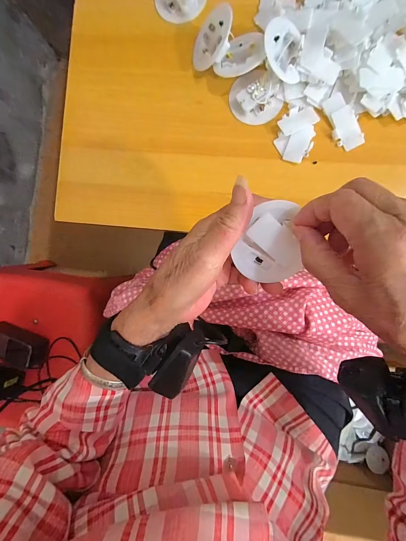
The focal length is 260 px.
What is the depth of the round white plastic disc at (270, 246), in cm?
20.7
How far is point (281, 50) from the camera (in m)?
0.30
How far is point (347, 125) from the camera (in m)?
0.31
